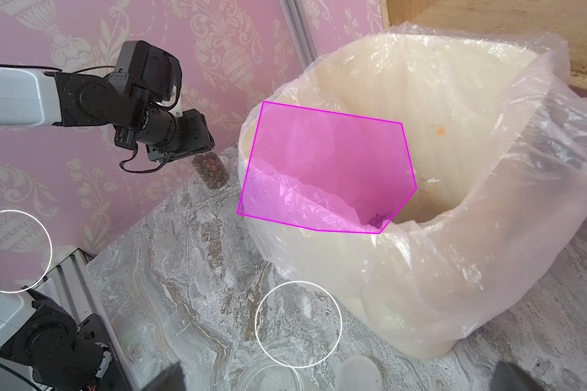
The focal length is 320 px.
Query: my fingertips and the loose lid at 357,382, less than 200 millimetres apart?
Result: no
